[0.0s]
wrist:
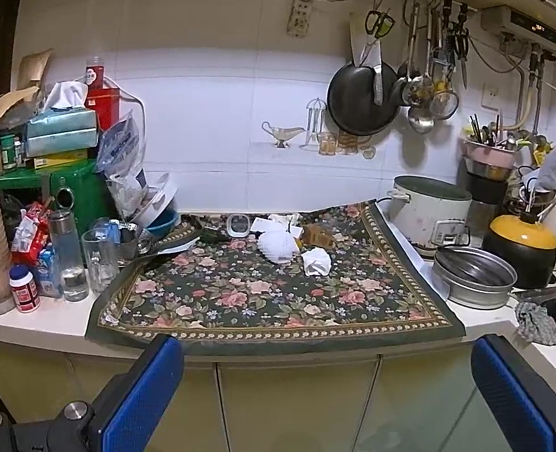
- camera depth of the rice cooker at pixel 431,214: 85 cm
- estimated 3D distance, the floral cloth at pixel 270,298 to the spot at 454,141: 82 cm
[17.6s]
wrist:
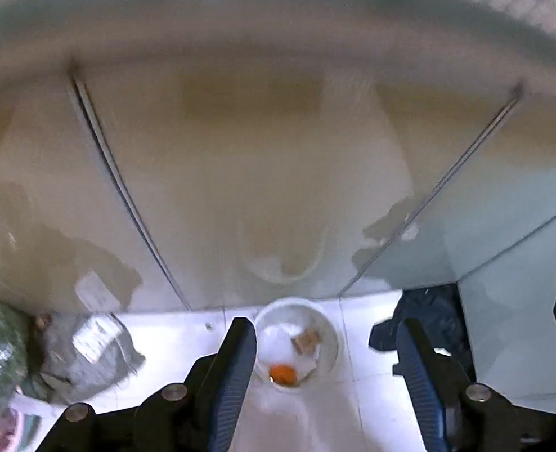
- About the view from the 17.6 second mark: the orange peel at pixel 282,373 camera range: 66 cm
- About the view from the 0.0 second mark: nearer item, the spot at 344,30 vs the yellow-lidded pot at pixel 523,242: the yellow-lidded pot at pixel 523,242
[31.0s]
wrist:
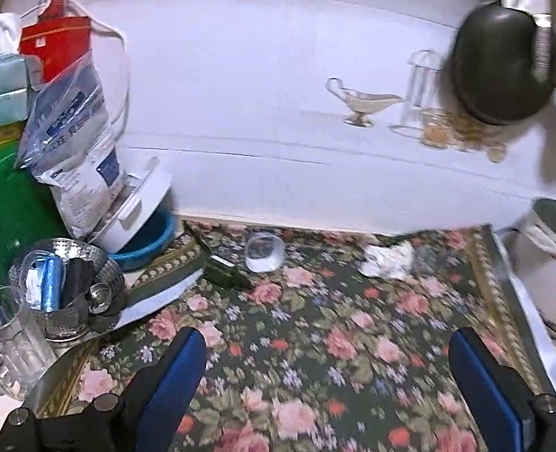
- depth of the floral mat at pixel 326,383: 40 cm
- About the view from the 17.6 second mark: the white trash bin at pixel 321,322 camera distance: 66 cm
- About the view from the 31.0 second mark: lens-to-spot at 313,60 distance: 50 cm
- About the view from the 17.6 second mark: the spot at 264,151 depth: 28 cm
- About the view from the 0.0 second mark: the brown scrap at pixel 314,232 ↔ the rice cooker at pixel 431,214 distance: 32 cm
